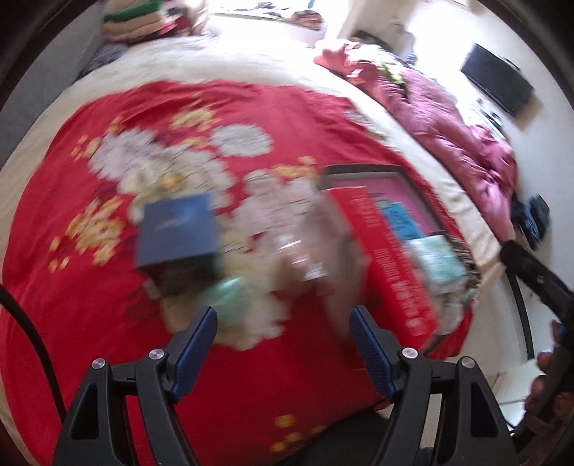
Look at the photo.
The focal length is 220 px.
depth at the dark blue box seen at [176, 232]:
17 cm
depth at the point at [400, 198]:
38 cm
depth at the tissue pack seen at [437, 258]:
22 cm
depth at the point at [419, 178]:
44 cm
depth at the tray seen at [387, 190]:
38 cm
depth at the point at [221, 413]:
16 cm
